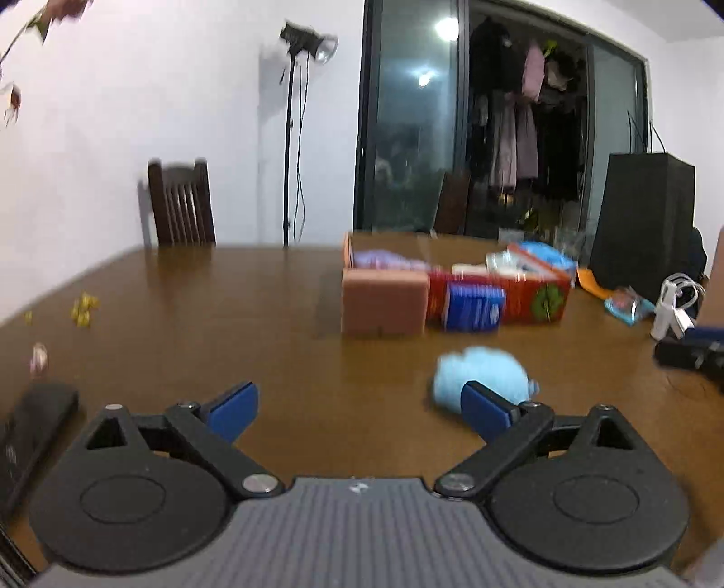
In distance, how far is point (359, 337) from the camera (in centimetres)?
38.8

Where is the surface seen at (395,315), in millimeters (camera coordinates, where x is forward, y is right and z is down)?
(380, 38, 14)

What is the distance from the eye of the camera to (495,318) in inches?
15.65

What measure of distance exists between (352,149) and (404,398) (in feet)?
5.990

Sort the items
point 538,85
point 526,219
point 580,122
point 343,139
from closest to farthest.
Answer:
1. point 343,139
2. point 538,85
3. point 580,122
4. point 526,219

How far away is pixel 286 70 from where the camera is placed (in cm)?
158.7

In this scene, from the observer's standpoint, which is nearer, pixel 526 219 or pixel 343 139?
pixel 343 139

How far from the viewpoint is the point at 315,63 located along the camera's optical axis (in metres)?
1.603

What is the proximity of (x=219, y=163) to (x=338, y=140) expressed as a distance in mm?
767

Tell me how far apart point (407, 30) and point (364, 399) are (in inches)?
89.42

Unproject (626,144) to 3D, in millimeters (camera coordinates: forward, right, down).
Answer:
(1804, 2056, -1224)

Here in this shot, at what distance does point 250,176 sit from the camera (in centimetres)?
176.1

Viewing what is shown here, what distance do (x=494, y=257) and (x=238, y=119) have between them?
1458mm

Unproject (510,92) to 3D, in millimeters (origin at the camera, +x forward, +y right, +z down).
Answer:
(2167, 1215, -1707)

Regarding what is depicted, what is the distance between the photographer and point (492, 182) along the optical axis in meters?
3.093

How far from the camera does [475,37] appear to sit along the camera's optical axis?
2.124 metres

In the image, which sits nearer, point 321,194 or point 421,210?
point 321,194

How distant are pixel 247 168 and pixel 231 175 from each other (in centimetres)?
26.8

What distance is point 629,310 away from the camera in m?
0.462

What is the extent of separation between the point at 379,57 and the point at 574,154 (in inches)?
94.47

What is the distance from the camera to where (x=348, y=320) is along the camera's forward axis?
0.379m

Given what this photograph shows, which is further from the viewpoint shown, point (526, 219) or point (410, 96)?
point (526, 219)

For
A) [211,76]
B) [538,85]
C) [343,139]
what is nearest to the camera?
[211,76]
